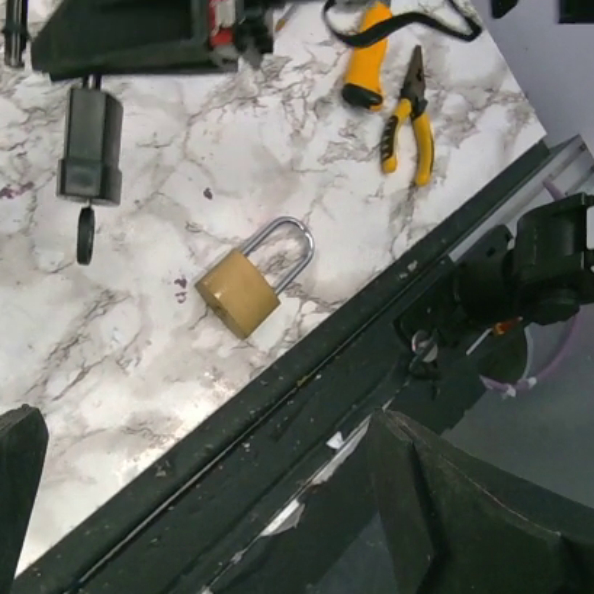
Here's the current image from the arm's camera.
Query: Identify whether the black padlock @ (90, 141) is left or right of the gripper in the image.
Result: left
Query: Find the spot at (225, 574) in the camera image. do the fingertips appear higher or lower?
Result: higher
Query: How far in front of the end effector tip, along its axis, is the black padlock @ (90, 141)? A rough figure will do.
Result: 151 mm
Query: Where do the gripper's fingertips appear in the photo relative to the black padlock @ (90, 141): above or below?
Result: below
